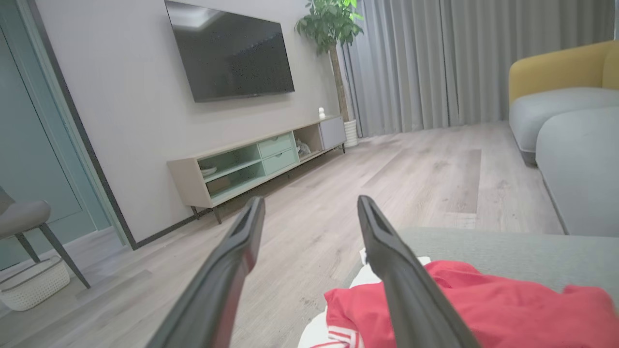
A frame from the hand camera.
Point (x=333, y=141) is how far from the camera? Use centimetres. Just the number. 279.7
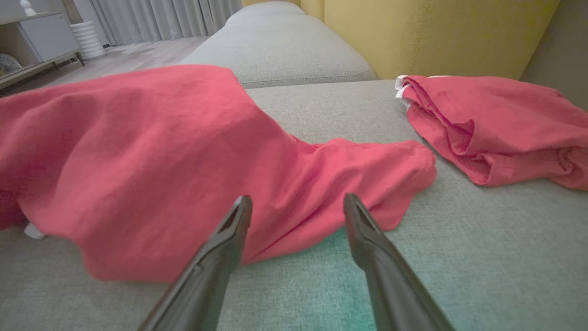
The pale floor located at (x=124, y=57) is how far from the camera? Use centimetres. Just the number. 235.6
